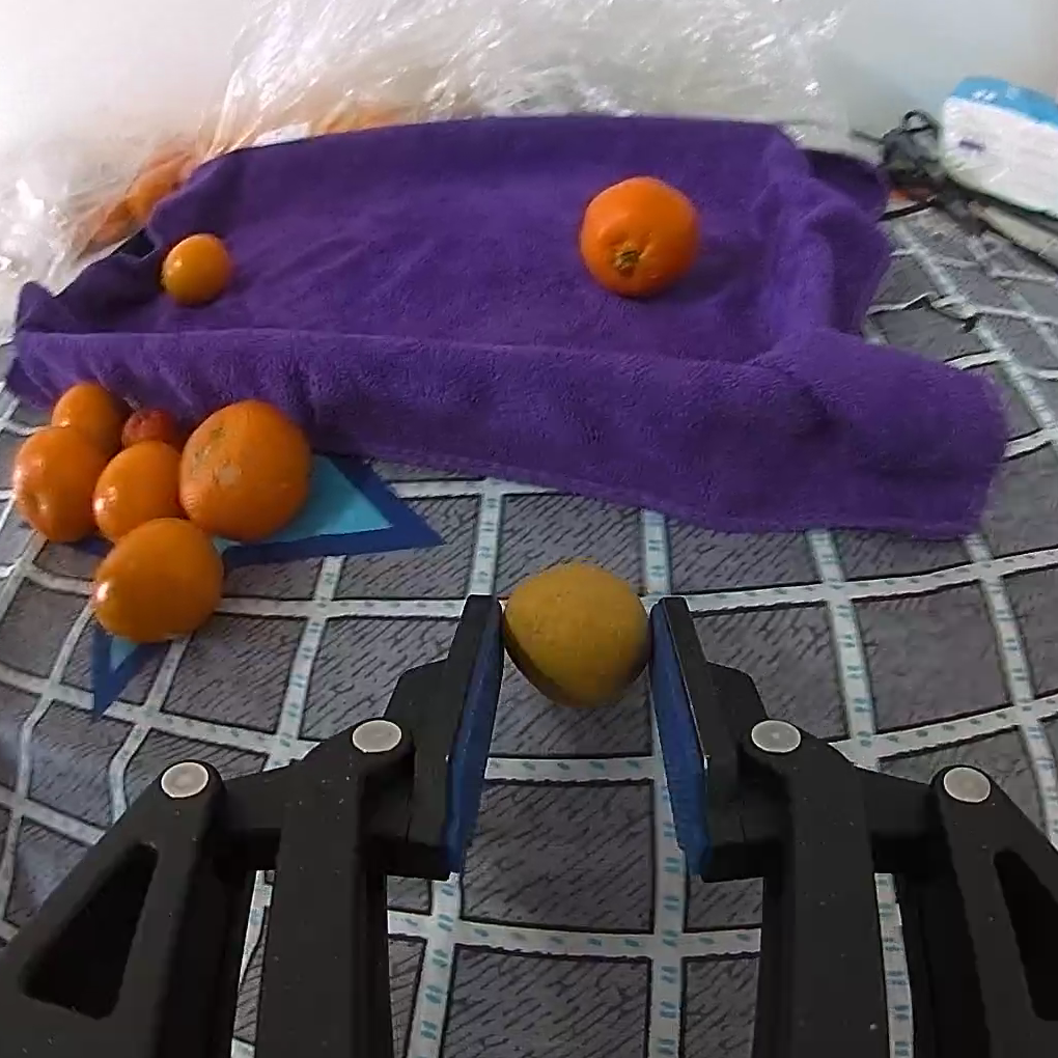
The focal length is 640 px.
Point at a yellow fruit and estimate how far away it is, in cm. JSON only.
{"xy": [577, 629], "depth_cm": 10.7}
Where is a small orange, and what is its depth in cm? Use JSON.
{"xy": [641, 235], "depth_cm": 20.2}
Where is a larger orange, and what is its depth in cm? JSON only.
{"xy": [243, 479], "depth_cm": 15.1}
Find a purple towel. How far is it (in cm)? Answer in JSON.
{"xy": [410, 301], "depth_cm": 23.9}
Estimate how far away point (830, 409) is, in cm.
13.9
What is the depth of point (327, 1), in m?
0.335
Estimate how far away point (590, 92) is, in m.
0.320
